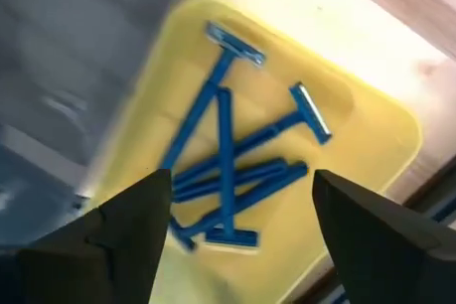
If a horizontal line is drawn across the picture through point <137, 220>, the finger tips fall above it.
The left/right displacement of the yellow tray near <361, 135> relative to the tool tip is 9 cm right.
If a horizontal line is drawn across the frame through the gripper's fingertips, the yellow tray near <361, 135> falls above it.
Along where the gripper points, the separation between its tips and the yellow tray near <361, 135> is 10 cm.
